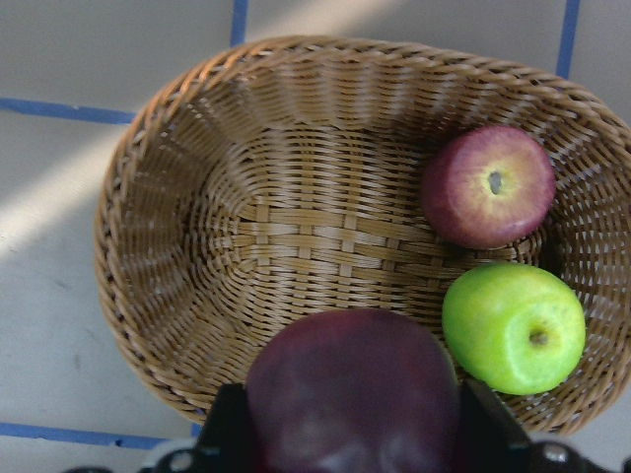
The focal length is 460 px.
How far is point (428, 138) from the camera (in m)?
0.304
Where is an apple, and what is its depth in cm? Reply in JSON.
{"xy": [487, 184], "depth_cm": 25.7}
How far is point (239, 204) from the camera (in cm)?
30.6
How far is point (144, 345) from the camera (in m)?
0.258
